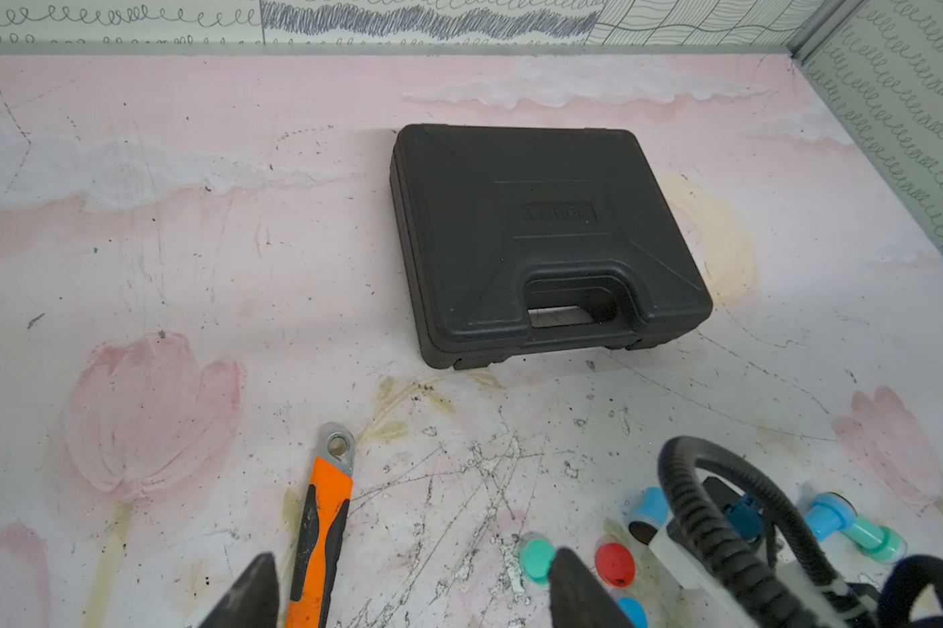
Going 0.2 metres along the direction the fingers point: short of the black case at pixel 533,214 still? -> yes
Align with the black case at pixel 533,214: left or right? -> right
